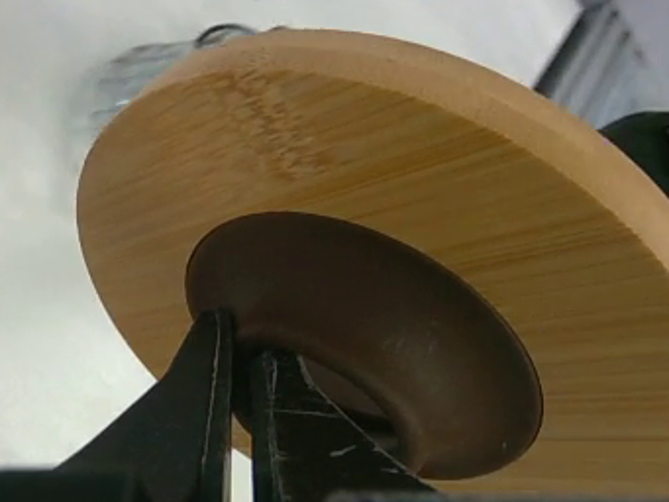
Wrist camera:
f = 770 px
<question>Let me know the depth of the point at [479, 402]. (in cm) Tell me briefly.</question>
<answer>Maybe 12.5 centimetres.</answer>
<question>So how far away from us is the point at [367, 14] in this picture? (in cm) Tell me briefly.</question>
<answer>I'd estimate 64.0 centimetres.</answer>
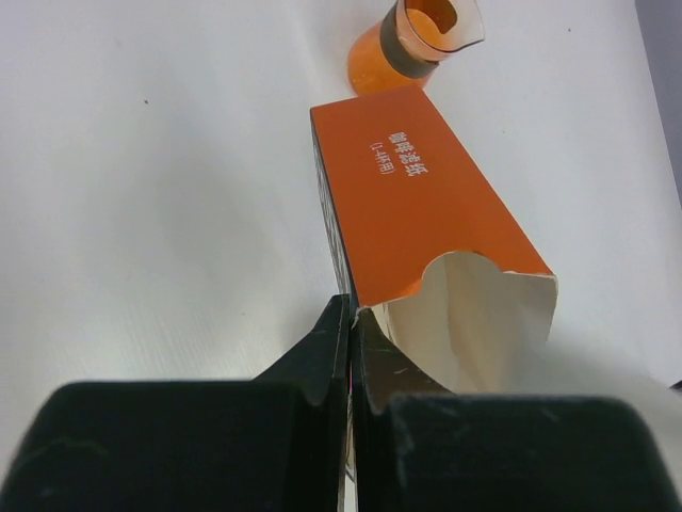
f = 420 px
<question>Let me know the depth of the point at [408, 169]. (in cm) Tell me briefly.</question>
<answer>Maybe 14.9 centimetres.</answer>
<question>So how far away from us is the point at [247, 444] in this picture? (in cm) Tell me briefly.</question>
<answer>I'd estimate 3.1 centimetres.</answer>
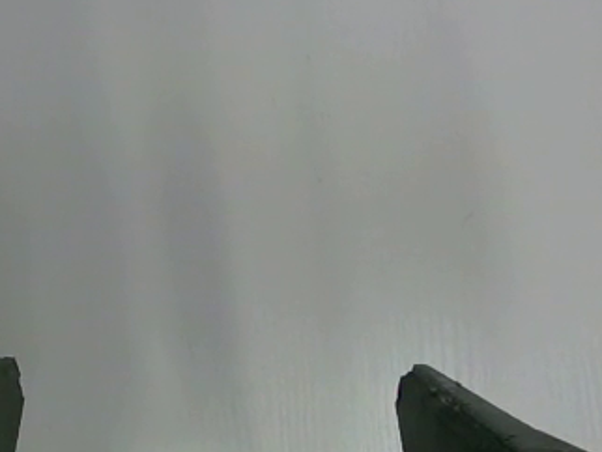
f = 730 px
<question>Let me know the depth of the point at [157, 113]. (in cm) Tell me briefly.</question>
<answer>Maybe 30.9 centimetres.</answer>
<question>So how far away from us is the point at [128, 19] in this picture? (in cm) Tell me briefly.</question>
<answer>I'd estimate 31.2 centimetres.</answer>
